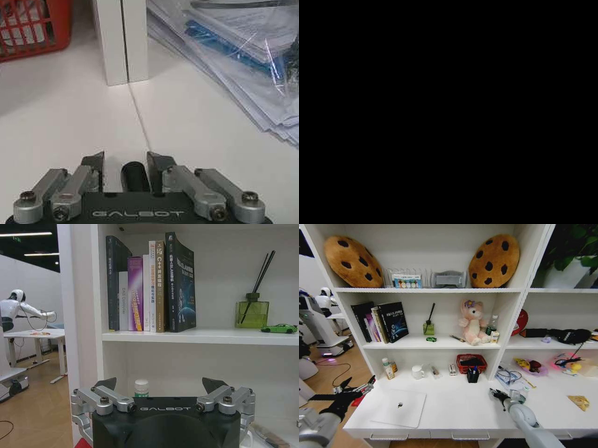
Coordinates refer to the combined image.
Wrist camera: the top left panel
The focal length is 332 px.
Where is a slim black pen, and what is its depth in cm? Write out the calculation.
Pixel: (134, 174)
Edge pixels: (121, 176), (146, 176)
Span in the image = 146 - 121 = 25 px
Physical span ~ 1.6 cm
Distance from the camera = focal length * physical span / span in the image = 332 * 1.6 / 25 = 21.2 cm
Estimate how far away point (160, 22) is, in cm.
36.8
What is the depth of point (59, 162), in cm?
23.7
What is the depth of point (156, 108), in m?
0.271
